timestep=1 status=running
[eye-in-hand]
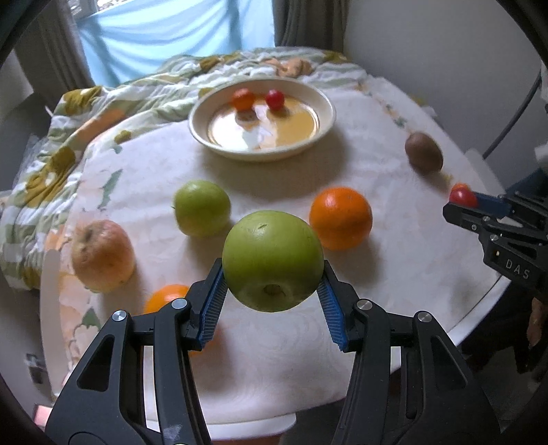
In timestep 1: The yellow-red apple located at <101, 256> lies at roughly 0.134 m from the camera.
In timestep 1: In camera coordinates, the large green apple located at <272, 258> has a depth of 0.087 m.
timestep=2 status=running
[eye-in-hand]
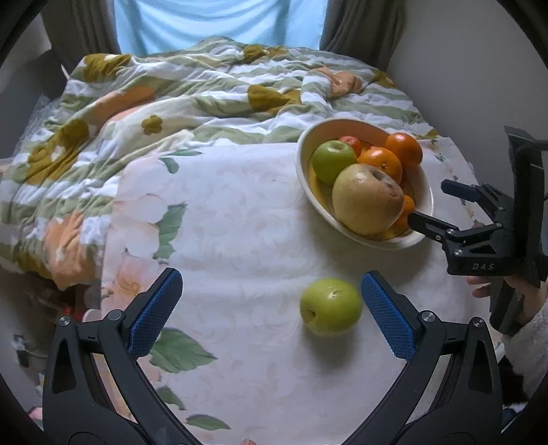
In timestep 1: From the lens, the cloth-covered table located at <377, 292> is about 0.170 m away.
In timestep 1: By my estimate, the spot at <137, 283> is 0.177 m from the camera.
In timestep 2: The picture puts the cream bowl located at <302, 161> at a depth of 0.233 m.
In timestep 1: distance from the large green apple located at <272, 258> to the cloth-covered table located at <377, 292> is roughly 0.135 m
